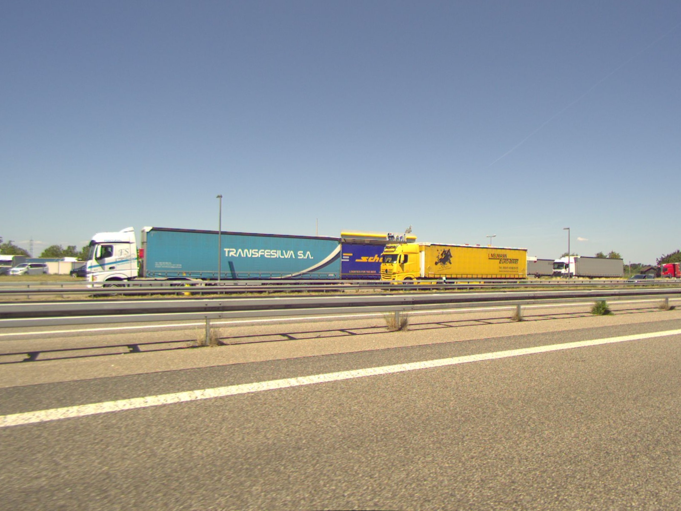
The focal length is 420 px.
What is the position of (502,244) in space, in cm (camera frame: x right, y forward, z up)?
(1614, 4087, 108)

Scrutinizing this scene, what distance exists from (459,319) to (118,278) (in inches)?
768

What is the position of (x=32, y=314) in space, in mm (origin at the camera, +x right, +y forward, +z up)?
(-4214, 5963, -773)

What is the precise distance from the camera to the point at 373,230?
49.9 m

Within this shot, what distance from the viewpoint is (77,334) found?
812 cm

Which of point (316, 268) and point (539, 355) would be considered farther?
point (316, 268)

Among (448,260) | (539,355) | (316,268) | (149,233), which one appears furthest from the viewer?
(448,260)

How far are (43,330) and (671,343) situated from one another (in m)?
12.1

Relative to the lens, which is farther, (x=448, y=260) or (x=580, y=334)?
(x=448, y=260)

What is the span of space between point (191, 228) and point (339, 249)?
35.7ft

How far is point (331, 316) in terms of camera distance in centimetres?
1085

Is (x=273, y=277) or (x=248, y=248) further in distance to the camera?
(x=248, y=248)

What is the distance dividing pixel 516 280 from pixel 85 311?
36889 millimetres

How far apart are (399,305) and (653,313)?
8.78 meters

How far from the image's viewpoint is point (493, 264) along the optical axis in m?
40.2

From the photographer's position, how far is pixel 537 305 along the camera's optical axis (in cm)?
1418

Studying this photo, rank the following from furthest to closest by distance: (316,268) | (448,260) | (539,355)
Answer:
(448,260)
(316,268)
(539,355)

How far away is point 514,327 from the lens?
9.07m

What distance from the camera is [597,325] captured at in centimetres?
958

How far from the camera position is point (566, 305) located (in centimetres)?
1461

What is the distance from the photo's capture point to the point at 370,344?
7.10 m

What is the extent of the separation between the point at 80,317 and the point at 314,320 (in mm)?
5071

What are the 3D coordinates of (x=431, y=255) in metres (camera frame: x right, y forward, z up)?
(8.05, 36.42, -0.03)
